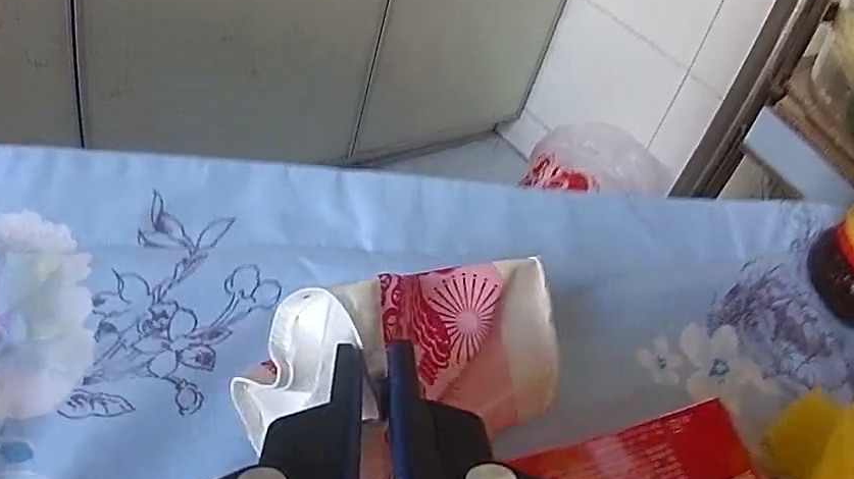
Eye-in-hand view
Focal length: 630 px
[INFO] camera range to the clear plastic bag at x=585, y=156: 93 cm
